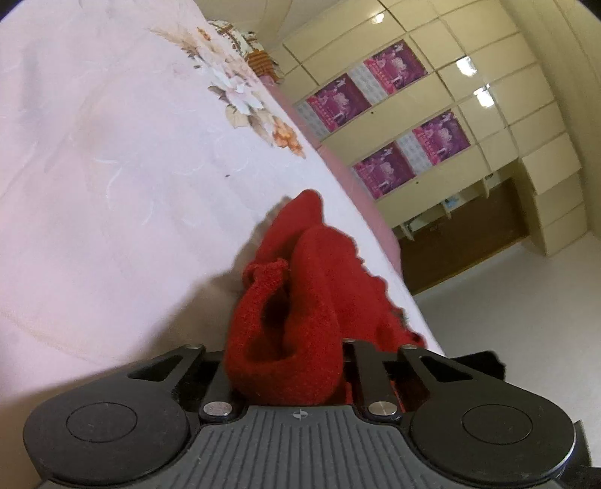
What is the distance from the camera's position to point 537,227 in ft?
8.042

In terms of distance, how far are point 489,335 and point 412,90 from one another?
252.0 cm

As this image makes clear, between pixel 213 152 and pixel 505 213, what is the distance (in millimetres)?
3669

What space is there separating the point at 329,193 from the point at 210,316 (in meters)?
0.272

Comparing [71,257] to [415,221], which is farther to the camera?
[415,221]

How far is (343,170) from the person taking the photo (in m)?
1.807

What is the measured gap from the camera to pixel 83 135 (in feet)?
0.315

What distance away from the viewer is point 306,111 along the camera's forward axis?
2.298 metres

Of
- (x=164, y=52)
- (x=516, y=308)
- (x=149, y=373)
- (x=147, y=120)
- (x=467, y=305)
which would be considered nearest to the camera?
(x=149, y=373)

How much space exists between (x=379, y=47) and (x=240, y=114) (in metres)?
2.452

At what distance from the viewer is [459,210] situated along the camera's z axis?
2922 millimetres

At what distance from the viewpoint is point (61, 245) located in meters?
0.077

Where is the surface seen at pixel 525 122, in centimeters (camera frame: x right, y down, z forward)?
(215.6, -136.6, 183.3)

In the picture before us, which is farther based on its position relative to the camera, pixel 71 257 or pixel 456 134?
pixel 456 134

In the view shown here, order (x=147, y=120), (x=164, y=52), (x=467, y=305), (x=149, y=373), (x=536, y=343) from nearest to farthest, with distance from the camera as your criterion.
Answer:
(x=149, y=373)
(x=147, y=120)
(x=164, y=52)
(x=536, y=343)
(x=467, y=305)

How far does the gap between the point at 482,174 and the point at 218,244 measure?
113.09 inches

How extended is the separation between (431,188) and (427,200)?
0.125 metres

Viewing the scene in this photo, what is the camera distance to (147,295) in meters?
0.104

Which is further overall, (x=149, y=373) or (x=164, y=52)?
(x=164, y=52)

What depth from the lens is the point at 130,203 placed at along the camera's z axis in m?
0.112

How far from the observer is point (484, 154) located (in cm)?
212.9

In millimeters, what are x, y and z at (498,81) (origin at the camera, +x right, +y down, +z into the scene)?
(1803, -1671, 1719)

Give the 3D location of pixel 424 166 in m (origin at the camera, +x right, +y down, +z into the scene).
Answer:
(1.137, -0.900, 2.347)
